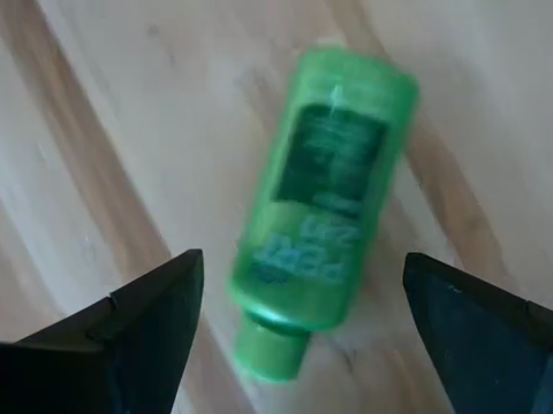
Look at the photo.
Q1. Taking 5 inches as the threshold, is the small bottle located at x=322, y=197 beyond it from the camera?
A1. no

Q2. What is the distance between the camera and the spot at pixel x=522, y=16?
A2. 0.130 meters or so.

